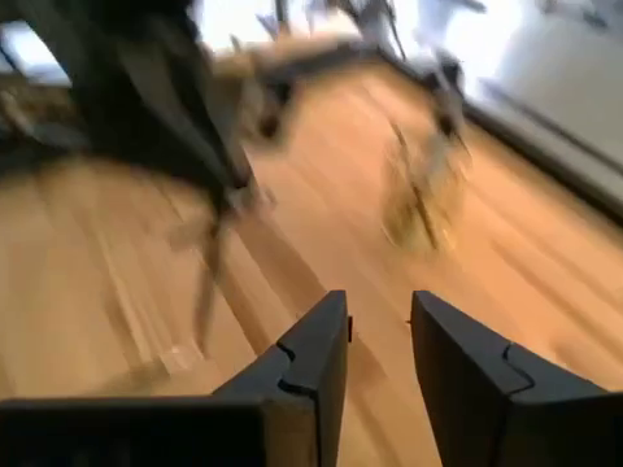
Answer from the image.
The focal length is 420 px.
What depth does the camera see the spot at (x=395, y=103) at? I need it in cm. 62.0
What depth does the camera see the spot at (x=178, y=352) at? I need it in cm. 38.7
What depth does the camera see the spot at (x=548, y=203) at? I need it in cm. 47.5
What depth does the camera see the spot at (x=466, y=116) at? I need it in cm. 58.9
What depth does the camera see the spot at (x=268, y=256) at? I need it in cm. 45.1
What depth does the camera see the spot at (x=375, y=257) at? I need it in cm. 44.2
